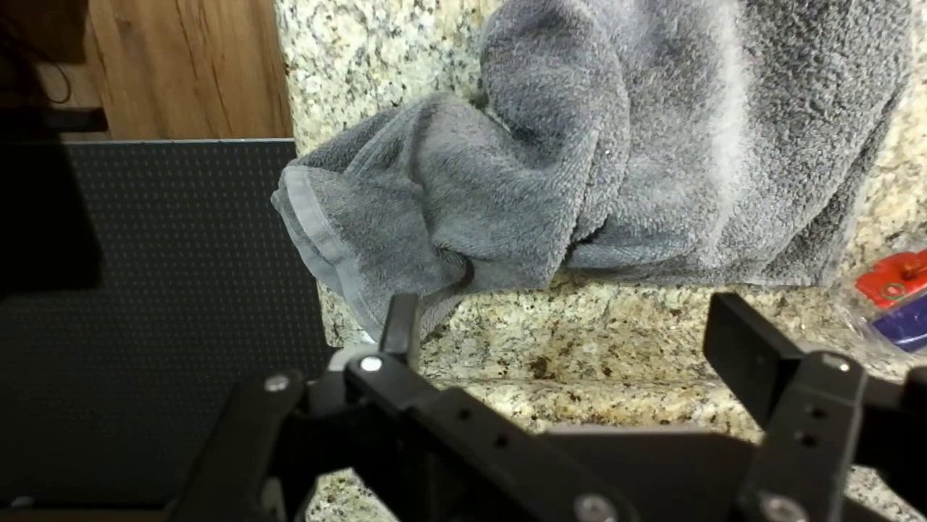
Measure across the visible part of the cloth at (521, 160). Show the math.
True size: about 47.5 cm
Edges: (273, 193), (893, 112)
Size in pixels = sqrt((893 - 273)^2 + (193 - 112)^2) = 625 px
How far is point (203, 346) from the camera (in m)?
1.54
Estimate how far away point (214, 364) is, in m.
1.57
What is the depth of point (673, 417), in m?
0.39
